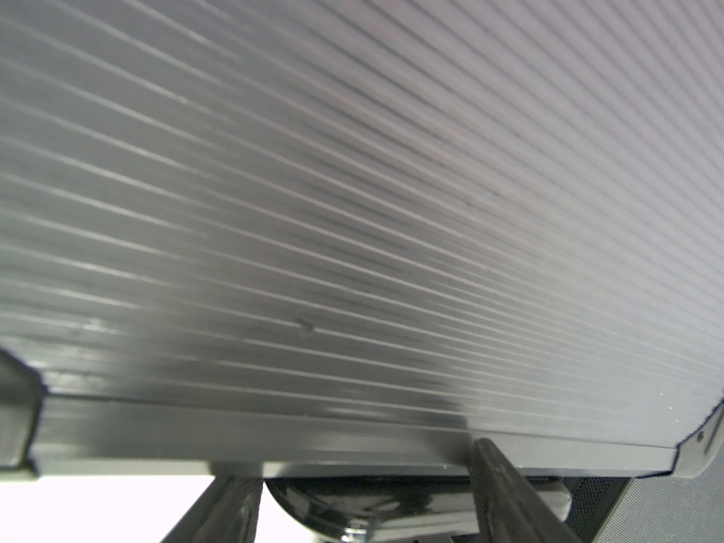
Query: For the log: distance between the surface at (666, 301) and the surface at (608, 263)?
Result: ~38 mm
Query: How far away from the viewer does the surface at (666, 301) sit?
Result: ~112 mm
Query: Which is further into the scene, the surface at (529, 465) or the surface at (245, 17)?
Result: the surface at (529, 465)
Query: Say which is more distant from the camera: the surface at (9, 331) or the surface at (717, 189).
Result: the surface at (717, 189)
